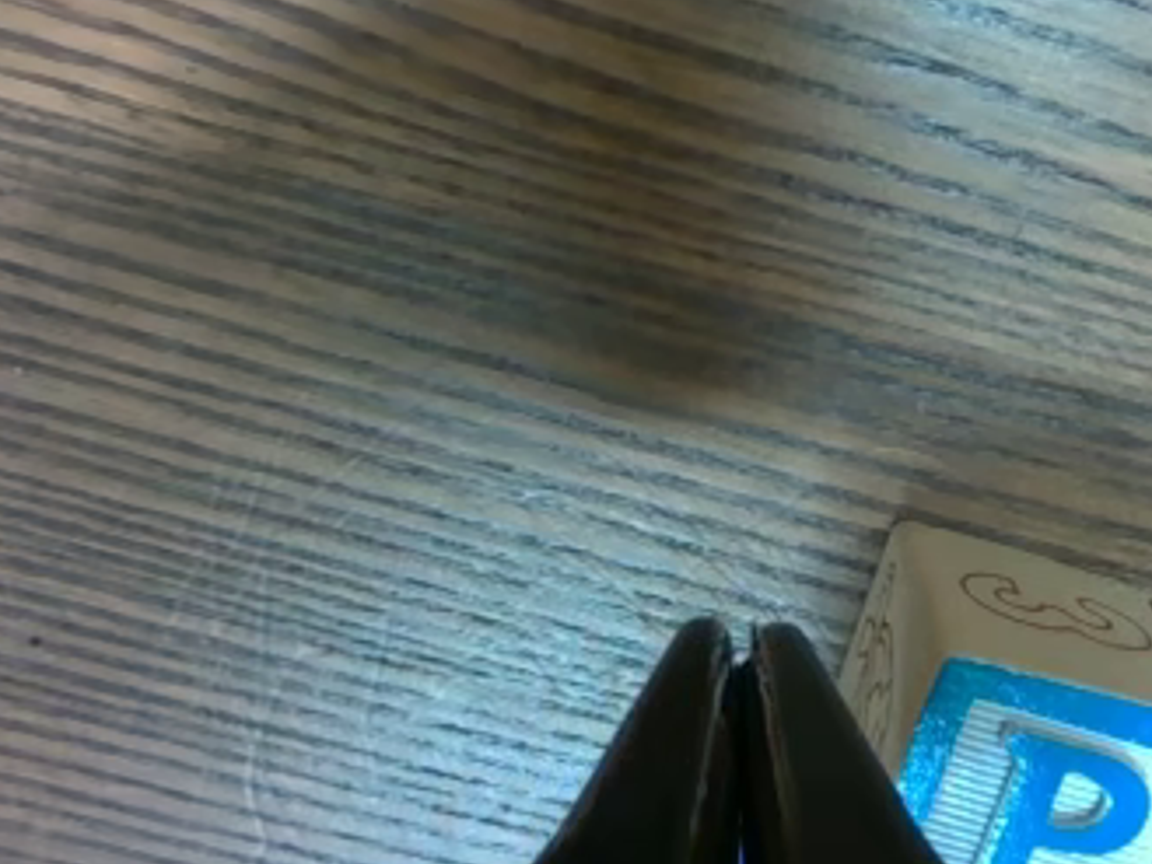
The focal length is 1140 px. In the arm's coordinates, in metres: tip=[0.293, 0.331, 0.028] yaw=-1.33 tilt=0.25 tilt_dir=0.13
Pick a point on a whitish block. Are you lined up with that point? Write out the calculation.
Whitish block: at (1045, 722)
Spot straight below the gripper: (726, 521)
Error right in the picture ≈ 0.027 m
Error up in the picture ≈ -0.006 m
Picture right, in the arm's axes = (cos(yaw), sin(yaw)) = (cos(-1.33), sin(-1.33)) = (0.238, -0.971)
Picture up, in the arm's axes = (-sin(yaw), cos(yaw)) = (0.971, 0.238)
Move = error right · picture right + error up · picture up = 0.027 · (0.238, -0.971) + (-0.006) · (0.971, 0.238) = (0.001, -0.028) m
Goal = tip + move = (0.293, 0.331) + (0.001, -0.028) = (0.294, 0.303) m
Length of the move = √(0.001² + (-0.028)²) = 0.028 m
Lined up (within 0.02 m)? 0.028 ≥ 0.02, so no
